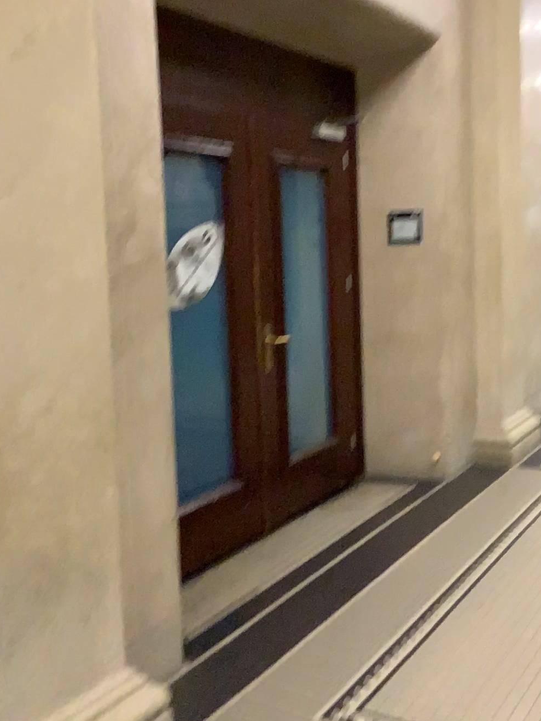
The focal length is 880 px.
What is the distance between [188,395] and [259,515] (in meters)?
0.91

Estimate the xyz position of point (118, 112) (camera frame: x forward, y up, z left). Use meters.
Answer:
(2.83, 0.80, 0.49)

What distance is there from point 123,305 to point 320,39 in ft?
8.04

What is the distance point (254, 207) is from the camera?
4.45m

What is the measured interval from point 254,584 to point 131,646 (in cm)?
112

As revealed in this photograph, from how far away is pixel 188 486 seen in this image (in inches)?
164

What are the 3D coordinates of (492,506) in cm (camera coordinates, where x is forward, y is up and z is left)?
(490, -82, -124)

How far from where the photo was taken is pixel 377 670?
3.14 metres

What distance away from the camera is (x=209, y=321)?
4216 millimetres

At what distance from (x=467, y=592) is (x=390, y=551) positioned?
0.60m

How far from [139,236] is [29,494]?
1.00 meters

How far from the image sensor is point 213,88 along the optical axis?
13.7ft

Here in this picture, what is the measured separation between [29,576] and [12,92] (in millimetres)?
1250

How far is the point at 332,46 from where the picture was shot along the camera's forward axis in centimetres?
480

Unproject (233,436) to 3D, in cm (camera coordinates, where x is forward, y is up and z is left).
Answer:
(446, -38, 18)

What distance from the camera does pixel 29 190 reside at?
2281mm

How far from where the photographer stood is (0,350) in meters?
2.24

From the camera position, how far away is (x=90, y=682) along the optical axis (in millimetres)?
2586
